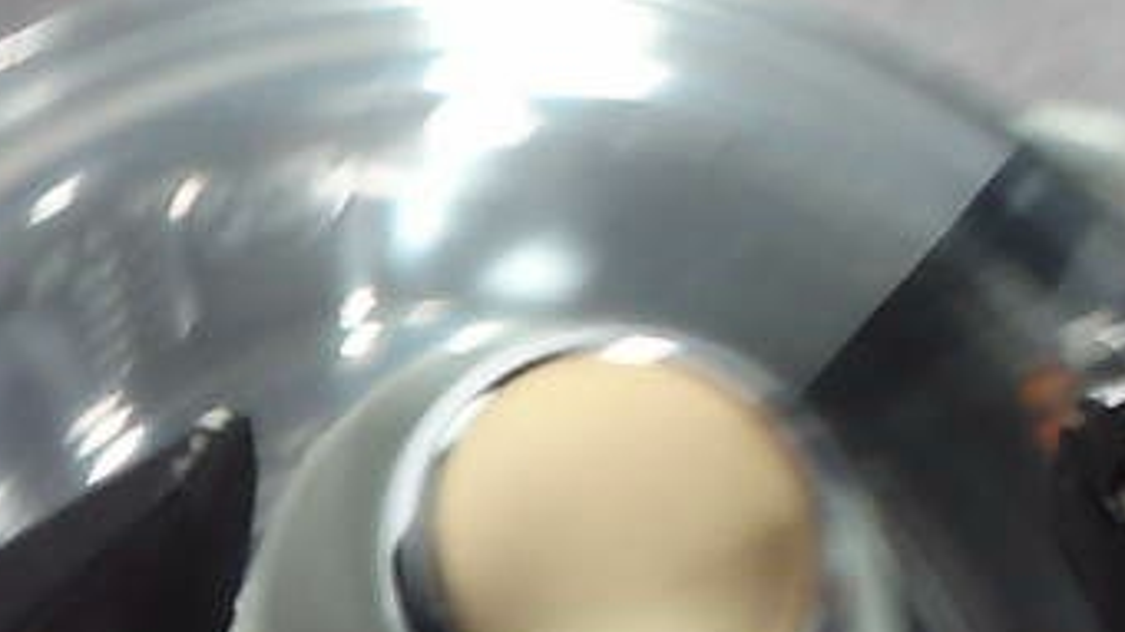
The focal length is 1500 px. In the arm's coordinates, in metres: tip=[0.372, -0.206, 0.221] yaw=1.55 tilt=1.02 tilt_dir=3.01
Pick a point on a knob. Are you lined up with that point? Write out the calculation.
Knob: at (610, 597)
Spot straight below the gripper: (632, 527)
Offset right in the picture ≈ -0.002 m
Offset up in the picture ≈ -0.006 m
Picture right, in the arm's axes = (cos(yaw), sin(yaw)) = (cos(1.55), sin(1.55)) = (0.021, 1.000)
Picture up, in the arm's axes = (-sin(yaw), cos(yaw)) = (-1.000, 0.021)
Move = offset right × picture right + offset up × picture up = -0.002 × (0.021, 1.000) + (-0.006) × (-1.000, 0.021) = (0.006, -0.002) m
Target = tip + move = (0.372, -0.206) + (0.006, -0.002) = (0.378, -0.208) m
Distance to move = √(0.006² + (-0.002)²) = 0.006 m
Lined up (within 0.02 m)? 0.006 < 0.02, so yes
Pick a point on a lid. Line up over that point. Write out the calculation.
Lid: at (243, 220)
Spot straight below the gripper: (632, 527)
Offset right in the picture ≈ -0.053 m
Offset up in the picture ≈ 0.077 m
Picture right, in the arm's axes = (cos(yaw), sin(yaw)) = (cos(1.55), sin(1.55)) = (0.021, 1.000)
Picture up, in the arm's axes = (-sin(yaw), cos(yaw)) = (-1.000, 0.021)
Move = offset right × picture right + offset up × picture up = -0.053 × (0.021, 1.000) + 0.077 × (-1.000, 0.021) = (-0.078, -0.051) m
Target = tip + move = (0.372, -0.206) + (-0.078, -0.051) = (0.294, -0.257) m
Distance to move = √((-0.078)² + (-0.051)²) = 0.093 m
Already lined up (within 0.02 m)? 0.093 ≥ 0.02, so no
